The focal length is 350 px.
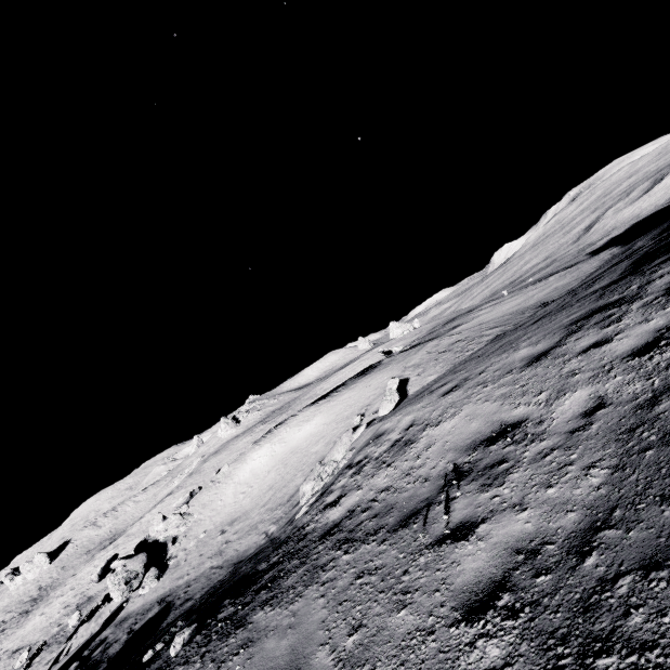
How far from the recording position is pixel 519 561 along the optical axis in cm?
293

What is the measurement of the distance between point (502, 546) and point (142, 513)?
58159 millimetres

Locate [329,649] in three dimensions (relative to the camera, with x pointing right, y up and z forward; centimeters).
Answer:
(-5, -315, 345)

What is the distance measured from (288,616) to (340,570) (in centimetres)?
85

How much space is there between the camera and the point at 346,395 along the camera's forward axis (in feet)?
58.8

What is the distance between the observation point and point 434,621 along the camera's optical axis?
9.61 feet

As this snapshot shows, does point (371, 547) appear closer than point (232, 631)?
Yes

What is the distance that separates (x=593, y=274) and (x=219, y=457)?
40.4m

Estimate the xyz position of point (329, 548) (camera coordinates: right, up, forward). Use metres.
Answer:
(-0.09, -3.54, 5.72)

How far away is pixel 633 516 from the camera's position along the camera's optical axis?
2.51 m

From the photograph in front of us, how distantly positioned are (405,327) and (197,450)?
43545 mm

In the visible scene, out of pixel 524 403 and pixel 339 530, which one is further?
pixel 339 530

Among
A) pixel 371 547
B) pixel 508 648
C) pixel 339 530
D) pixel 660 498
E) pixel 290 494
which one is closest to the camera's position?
pixel 508 648

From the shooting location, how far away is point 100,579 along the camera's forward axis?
14.9m

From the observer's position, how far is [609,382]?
4514mm

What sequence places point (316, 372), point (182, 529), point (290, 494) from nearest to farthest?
1. point (290, 494)
2. point (182, 529)
3. point (316, 372)

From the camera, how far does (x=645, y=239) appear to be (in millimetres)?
12562

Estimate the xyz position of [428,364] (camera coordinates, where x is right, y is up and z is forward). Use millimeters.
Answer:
(3729, -1207, 13836)

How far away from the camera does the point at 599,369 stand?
4985mm

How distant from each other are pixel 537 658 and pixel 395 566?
6.95 feet

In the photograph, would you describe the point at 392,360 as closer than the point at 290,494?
No

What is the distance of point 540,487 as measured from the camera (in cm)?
361

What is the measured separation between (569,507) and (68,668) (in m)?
16.3
